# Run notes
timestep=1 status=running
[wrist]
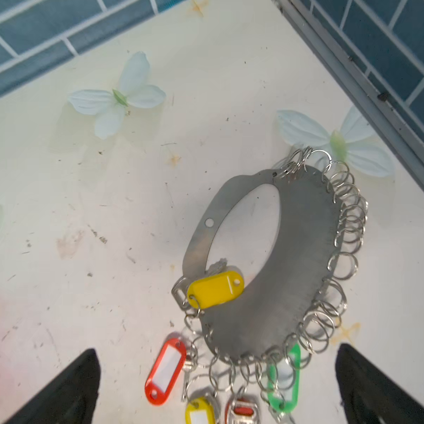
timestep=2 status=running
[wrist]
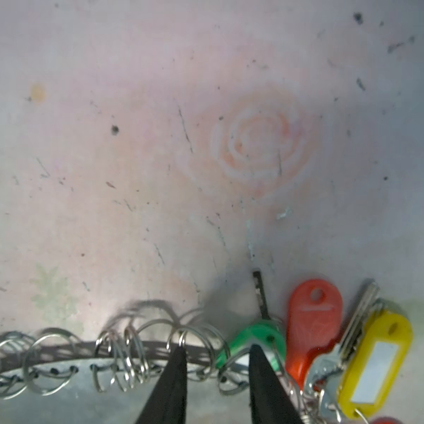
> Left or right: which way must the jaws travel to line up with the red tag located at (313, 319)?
Right, I think.
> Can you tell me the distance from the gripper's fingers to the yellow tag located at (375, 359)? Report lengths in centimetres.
The gap is 7 cm.
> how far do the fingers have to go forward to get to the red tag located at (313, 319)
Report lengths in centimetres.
1 cm in the pointing direction.
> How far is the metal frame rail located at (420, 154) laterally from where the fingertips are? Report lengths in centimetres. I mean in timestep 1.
Roughly 23 cm right.
